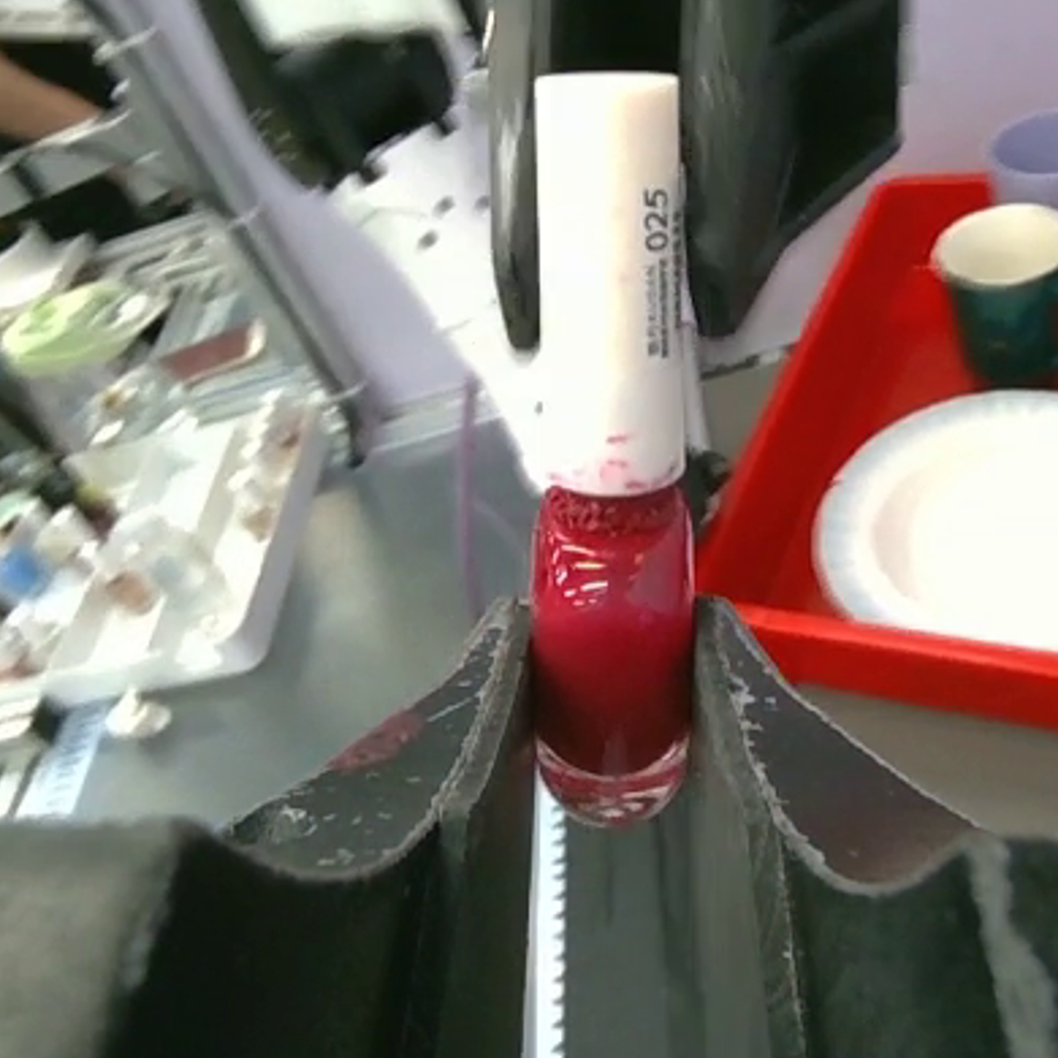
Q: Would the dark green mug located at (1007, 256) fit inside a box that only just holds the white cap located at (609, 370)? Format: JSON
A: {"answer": "no"}
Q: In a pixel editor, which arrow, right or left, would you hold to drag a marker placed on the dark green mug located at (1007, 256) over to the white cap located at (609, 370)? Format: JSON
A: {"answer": "left"}
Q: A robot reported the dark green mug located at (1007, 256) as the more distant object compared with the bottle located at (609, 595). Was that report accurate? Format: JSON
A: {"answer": "yes"}
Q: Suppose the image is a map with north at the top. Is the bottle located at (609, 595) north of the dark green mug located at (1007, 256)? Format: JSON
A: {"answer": "no"}
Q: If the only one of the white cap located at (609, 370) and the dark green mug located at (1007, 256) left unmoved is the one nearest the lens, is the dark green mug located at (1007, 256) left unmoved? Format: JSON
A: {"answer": "no"}
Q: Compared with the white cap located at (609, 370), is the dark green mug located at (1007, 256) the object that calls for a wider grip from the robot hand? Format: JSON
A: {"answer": "yes"}
